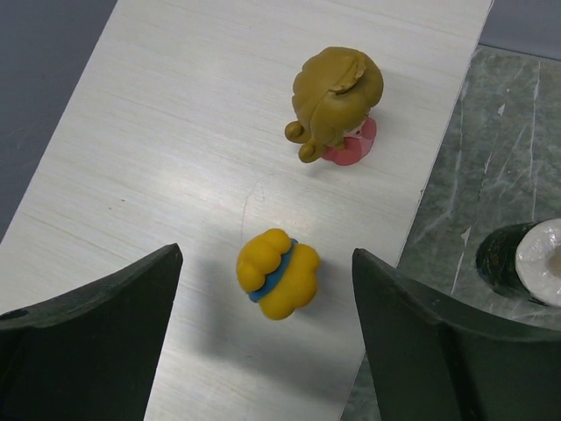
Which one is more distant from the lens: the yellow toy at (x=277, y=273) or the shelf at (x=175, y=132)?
The shelf.

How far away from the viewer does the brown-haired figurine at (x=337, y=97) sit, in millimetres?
122 mm.

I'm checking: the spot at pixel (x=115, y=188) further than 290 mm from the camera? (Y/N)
N.

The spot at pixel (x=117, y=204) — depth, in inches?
7.2 in.

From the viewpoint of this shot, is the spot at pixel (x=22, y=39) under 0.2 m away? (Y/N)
N.

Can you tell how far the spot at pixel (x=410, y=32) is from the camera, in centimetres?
17.5 cm.

